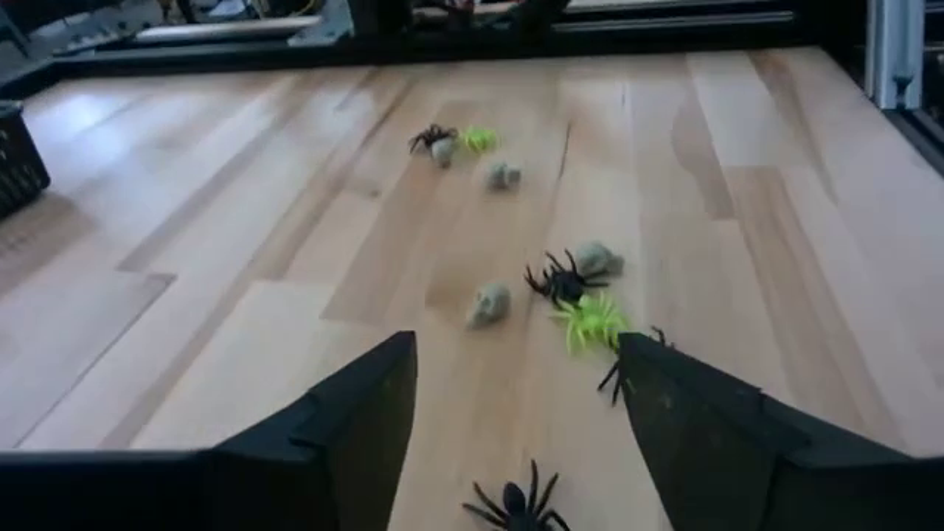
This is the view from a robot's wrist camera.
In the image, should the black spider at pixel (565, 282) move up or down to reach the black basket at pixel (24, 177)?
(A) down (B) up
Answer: B
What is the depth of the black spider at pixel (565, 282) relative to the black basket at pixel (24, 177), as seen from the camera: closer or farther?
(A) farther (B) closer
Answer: B
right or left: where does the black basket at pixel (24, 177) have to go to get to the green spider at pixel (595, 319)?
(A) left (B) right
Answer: B
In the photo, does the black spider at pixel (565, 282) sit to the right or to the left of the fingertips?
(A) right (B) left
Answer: A
